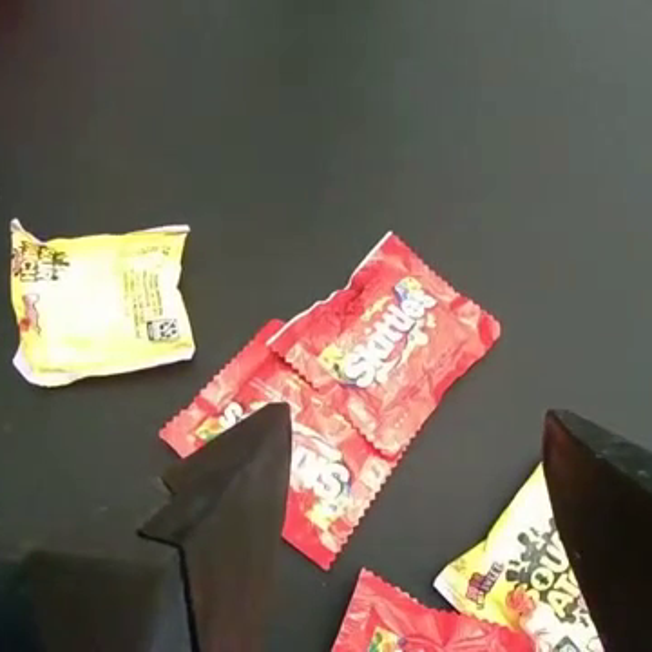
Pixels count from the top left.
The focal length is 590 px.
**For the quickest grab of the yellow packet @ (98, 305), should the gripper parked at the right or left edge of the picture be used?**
left

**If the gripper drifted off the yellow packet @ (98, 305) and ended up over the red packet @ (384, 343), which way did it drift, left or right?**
right

